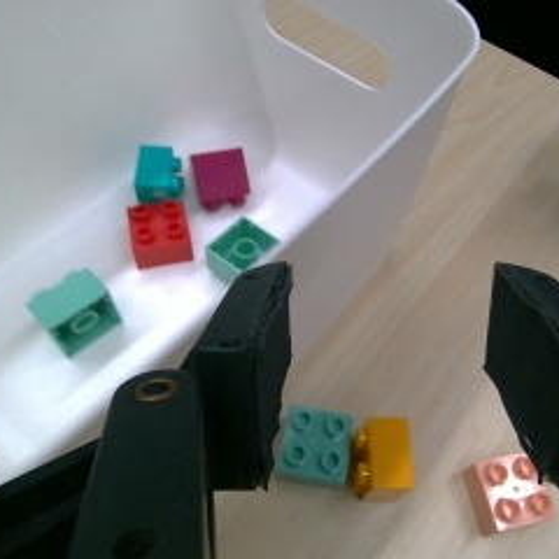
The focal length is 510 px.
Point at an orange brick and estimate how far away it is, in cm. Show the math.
Position in the image: (383, 457)
Endpoints: (384, 418), (384, 497)
Size in pixels = 497 - 418 = 79 px
True size ≈ 3.4 cm
Distance = focal length * true size / size in pixels = 510 * 3.4 / 79 = 21.9 cm
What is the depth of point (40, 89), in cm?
24.6
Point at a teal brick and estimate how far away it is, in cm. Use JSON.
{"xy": [315, 446], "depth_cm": 23.3}
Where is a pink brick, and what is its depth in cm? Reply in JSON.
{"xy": [511, 492], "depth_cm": 23.4}
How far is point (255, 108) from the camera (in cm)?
33.3
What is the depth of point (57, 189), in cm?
28.4
